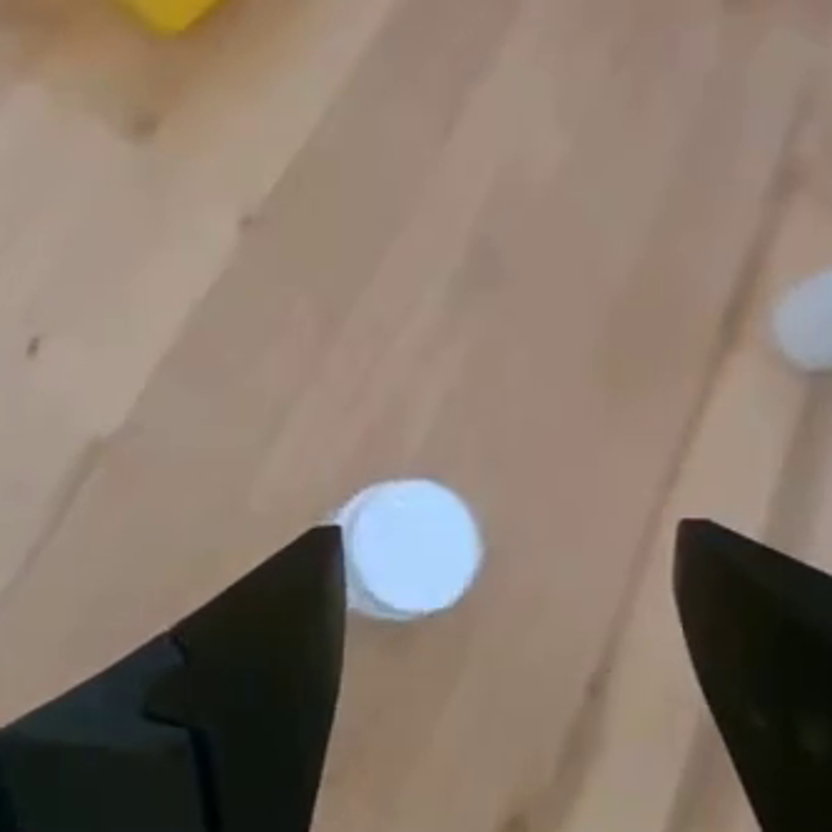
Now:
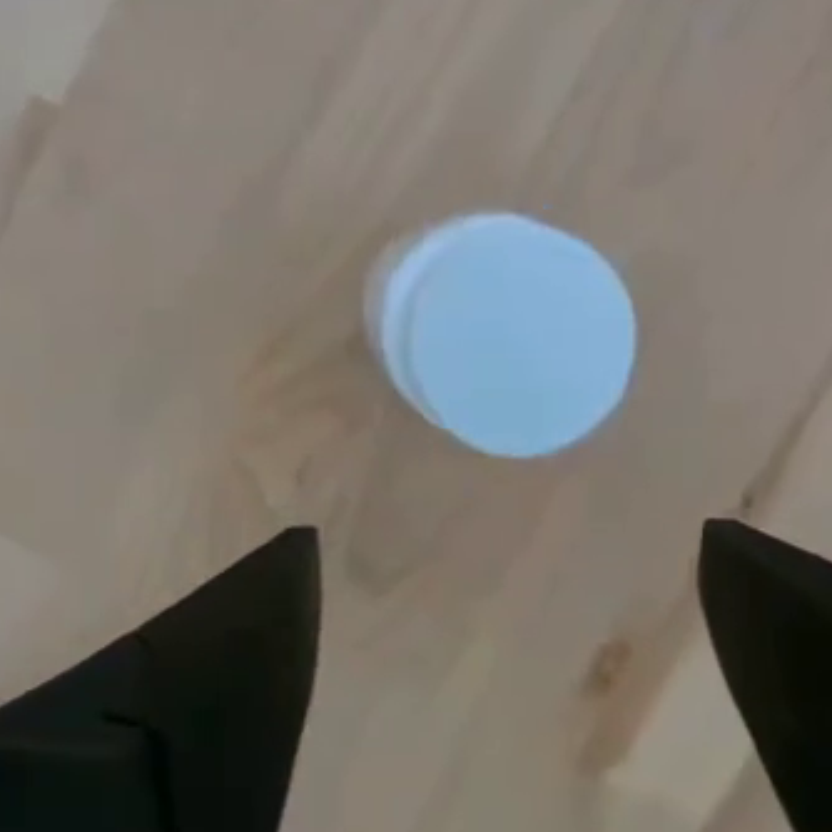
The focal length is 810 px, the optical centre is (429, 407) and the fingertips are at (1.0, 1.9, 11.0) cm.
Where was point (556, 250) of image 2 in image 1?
[430, 487]
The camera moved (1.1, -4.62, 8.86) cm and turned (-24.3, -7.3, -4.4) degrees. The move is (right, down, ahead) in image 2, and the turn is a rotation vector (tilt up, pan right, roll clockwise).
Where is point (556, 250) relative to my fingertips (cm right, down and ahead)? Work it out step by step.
In image 1: (430, 487)
Lens distortion: small
Without the rotation = (430, 487) rotated by (24.3, 7.3, 4.4) degrees = (545, 137)
Disparity in y = 137 - 250 = -113 px
Pixels from centre = 137 - 407 = -270 px
Depth = (focal length * move down - pixels from centre * move ahead) / disparity = (810 * (-4.62) - (-270) * 8.86) / (-113) = (-3742.2 - (-2392.2)) / (-113) = -1350 / (-113) = 11.9 cm
Right of the camera = (x - centre x) * depth / focal length = (556 - 429) * 11.9 / 810 = 1.9 cm
Down from the camera = (y - centre y) * depth / focal length = (250 - 407) * 11.9 / 810 = -2.3 cm
From the fingertips = (right, down, depth) - fingertips = (1.9, -2.3, 11.9) - (1.0, 1.9, 11.0) = (0.9, -4.2, 0.9) cm
Between the fingers? no
